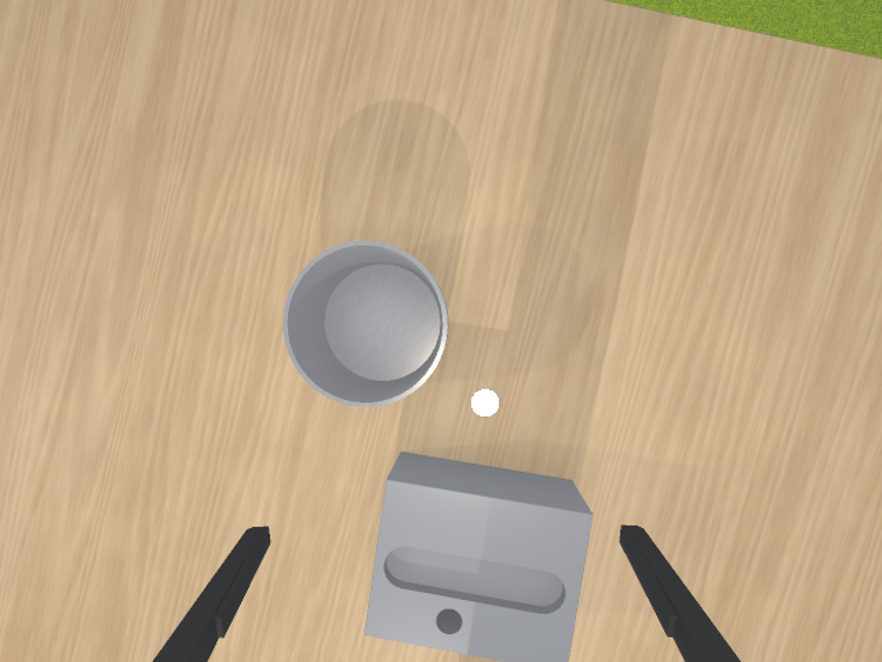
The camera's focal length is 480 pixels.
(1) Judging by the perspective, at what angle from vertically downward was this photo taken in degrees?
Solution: 4
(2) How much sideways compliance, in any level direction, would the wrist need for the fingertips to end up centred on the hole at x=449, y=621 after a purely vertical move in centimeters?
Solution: 16.8
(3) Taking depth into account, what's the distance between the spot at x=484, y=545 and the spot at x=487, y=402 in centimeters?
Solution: 11.2
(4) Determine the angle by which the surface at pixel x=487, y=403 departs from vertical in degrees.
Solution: 90
